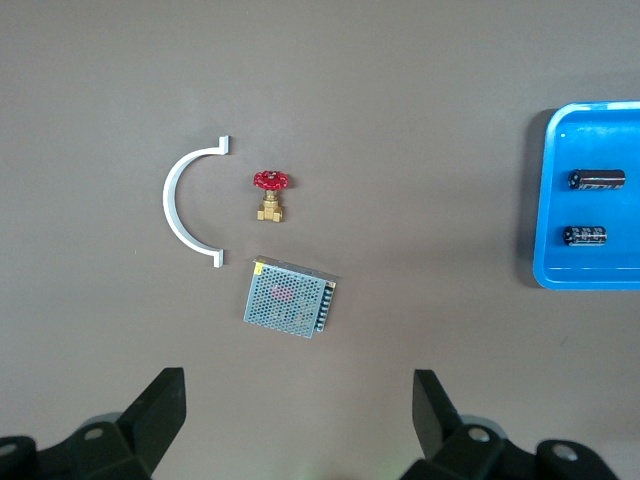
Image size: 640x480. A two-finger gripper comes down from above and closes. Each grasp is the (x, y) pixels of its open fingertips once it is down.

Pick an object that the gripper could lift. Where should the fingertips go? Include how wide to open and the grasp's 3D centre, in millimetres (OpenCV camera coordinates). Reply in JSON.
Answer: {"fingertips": [[161, 196], [181, 198]], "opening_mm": 31, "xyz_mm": [-236, -73, 601]}

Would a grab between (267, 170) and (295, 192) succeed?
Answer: No

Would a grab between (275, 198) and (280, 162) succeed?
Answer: Yes

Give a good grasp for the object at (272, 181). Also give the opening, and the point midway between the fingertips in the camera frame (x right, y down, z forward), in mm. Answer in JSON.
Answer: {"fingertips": [[272, 194], [275, 165]], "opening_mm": 44, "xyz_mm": [-74, -95, 577]}

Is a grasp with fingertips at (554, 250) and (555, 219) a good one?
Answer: No

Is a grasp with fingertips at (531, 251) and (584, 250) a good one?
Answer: No

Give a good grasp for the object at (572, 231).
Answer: [[578, 249], [580, 217]]

